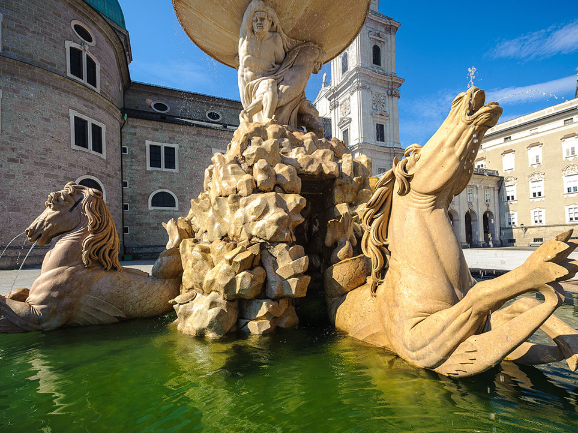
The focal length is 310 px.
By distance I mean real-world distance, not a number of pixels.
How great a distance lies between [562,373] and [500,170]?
131 feet

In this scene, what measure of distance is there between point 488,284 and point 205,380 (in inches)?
89.0

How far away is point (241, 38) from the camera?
553 centimetres

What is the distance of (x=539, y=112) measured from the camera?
107ft

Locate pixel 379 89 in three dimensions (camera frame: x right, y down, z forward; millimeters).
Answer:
(8841, -12577, 30831)

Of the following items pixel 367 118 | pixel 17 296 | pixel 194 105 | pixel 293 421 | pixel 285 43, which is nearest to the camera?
pixel 293 421

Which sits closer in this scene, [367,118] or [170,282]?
[170,282]

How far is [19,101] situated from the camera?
43.5 ft

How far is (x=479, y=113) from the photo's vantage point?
7.47 ft

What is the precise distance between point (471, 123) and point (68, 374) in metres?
3.94

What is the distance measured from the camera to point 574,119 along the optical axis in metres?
29.9

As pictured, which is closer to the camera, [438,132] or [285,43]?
[438,132]

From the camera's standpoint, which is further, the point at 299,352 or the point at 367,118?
the point at 367,118

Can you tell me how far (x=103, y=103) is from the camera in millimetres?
16777

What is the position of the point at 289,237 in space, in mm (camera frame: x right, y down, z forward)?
(-1, 250, 3746)

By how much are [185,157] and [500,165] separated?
3410 centimetres

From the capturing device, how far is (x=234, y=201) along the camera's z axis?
388cm

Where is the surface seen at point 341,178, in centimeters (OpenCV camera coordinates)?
(71, -53, 433)

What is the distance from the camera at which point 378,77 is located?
30.3 metres

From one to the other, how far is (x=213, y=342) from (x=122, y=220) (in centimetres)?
1744

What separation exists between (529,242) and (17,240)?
135 feet

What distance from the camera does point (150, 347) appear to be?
3.36 metres

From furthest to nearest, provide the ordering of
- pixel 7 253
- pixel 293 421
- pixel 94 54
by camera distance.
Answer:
pixel 94 54 → pixel 7 253 → pixel 293 421
